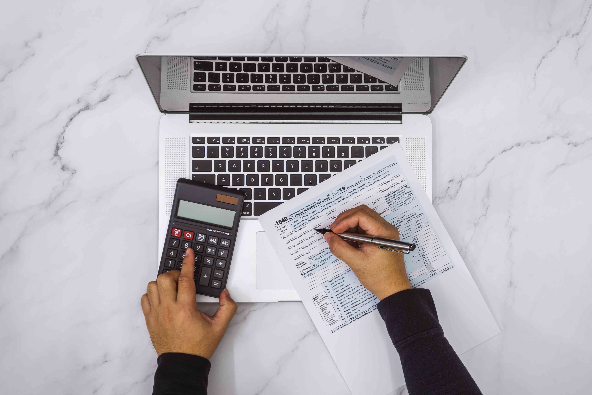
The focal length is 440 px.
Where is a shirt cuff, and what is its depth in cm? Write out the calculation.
Pixel: (408, 313)
Edge pixels: (382, 318), (435, 308)
Apparent size = sqrt((435 - 382)**2 + (318 - 308)**2) = 54 px
Actual size ~ 6.4 cm
Distance from the camera = focal length * actual size / apparent size = 440 * 6.4 / 54 = 52.1 cm
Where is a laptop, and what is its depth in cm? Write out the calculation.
Pixel: (285, 134)
Edge pixels: (160, 175), (465, 61)
Apparent size = sqrt((465 - 160)**2 + (175 - 61)**2) = 326 px
Actual size ~ 42.5 cm
Distance from the camera = focal length * actual size / apparent size = 440 * 42.5 / 326 = 57.4 cm
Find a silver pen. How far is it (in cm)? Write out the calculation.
Pixel: (374, 240)
Edge pixels: (315, 230), (414, 248)
Apparent size = sqrt((414 - 315)**2 + (248 - 230)**2) = 101 px
Actual size ~ 11.8 cm
Distance from the camera = focal length * actual size / apparent size = 440 * 11.8 / 101 = 51.4 cm
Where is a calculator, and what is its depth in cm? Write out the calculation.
Pixel: (203, 233)
Edge pixels: (199, 293), (205, 183)
Apparent size = sqrt((205 - 199)**2 + (293 - 183)**2) = 110 px
Actual size ~ 14.0 cm
Distance from the camera = focal length * actual size / apparent size = 440 * 14.0 / 110 = 56.0 cm
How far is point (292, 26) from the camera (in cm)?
61.7
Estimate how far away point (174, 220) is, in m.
0.562
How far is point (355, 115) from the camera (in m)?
0.588
